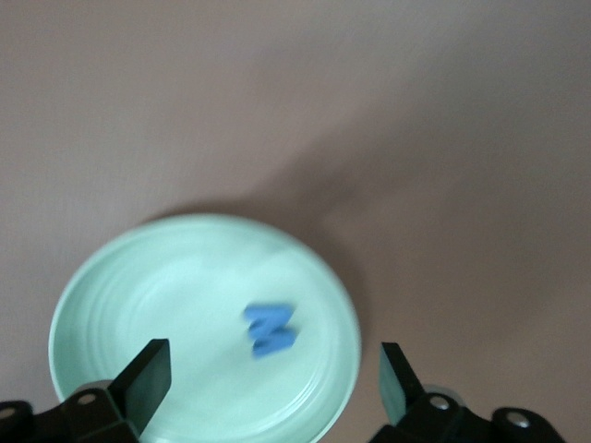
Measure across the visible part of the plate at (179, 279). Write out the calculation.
Physical span ≈ 19.3 cm
Edge pixels: (51, 328), (358, 328)
Apparent span = 358 - 51 = 307 px
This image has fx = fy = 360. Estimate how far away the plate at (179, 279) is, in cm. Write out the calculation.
Depth = focal length · physical span / apparent span = 360 · 19.3 / 307 = 22.6 cm
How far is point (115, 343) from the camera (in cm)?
24.5
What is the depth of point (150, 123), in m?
0.215
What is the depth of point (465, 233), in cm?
25.1
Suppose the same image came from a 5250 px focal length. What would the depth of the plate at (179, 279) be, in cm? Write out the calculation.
Depth = focal length · physical span / apparent span = 5250 · 19.3 / 307 = 330.0 cm
